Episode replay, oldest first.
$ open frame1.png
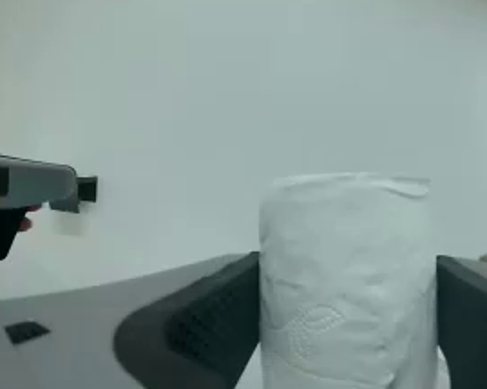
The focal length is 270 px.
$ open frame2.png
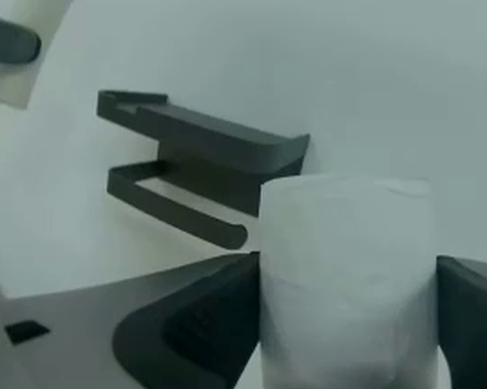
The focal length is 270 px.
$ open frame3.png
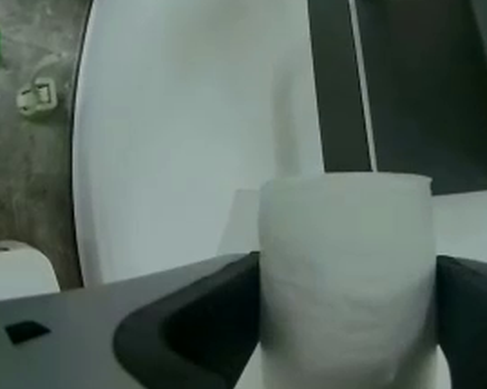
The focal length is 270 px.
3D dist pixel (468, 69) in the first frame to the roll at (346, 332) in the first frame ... 168.3 cm
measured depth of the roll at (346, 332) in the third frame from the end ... 8.2 cm
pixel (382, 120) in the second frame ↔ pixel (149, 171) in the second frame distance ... 24.8 cm
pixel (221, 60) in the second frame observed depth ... 26.9 cm
